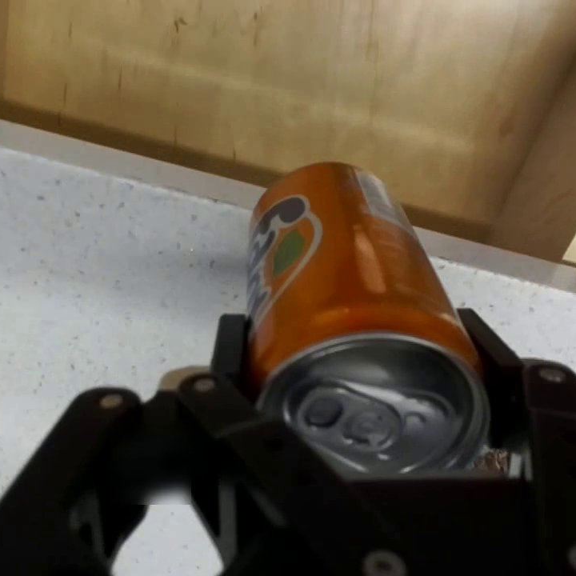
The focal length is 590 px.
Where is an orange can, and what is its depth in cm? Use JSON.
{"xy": [363, 358], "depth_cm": 12.7}
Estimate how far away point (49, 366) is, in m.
0.287
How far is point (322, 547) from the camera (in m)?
0.073
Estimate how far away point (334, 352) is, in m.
0.127
